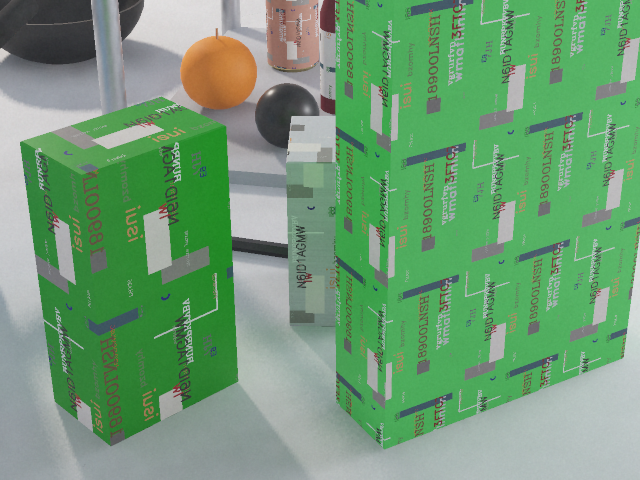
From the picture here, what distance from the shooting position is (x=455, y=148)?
0.662 meters

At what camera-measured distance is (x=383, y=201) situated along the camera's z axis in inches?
25.95

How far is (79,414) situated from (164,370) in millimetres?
61

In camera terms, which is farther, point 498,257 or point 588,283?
point 588,283

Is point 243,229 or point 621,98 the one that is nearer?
point 621,98

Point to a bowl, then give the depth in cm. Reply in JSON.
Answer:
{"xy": [65, 36], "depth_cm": 125.0}

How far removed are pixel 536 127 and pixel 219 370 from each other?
251 mm

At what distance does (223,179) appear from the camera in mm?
723

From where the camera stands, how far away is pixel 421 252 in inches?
26.79

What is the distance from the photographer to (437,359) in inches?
28.46

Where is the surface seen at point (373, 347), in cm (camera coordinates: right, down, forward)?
(3.1, 6.2, 71.1)

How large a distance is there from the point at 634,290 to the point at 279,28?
0.495 metres

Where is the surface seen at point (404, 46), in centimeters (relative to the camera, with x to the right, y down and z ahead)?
(4.2, -9.7, 61.6)

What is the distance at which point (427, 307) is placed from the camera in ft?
2.299

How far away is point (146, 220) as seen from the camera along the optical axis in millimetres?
693

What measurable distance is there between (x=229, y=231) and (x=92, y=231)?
100mm

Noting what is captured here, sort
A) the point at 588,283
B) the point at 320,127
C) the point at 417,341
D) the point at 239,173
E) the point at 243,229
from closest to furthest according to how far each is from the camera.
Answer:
1. the point at 417,341
2. the point at 588,283
3. the point at 320,127
4. the point at 243,229
5. the point at 239,173

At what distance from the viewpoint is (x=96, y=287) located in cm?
68.5
